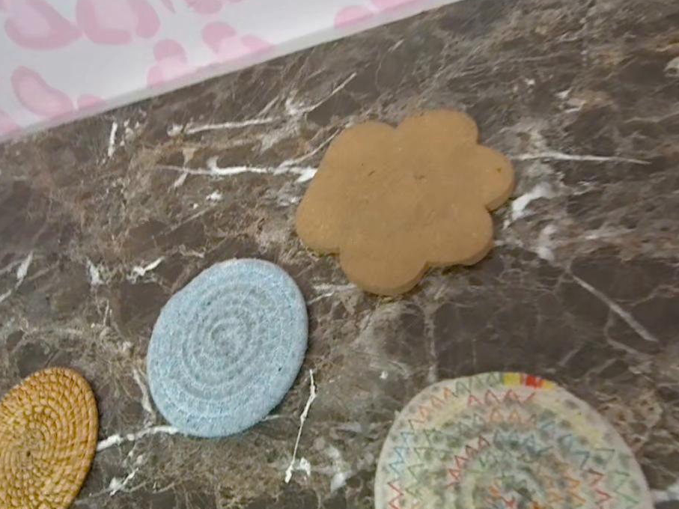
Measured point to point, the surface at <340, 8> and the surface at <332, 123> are 0.121 metres apart.
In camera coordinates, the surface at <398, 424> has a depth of 0.236 metres.
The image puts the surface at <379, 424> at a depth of 0.246 metres.
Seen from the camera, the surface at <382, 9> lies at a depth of 0.411 metres.
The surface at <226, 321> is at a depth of 0.300 metres.
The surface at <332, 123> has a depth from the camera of 0.358 metres.
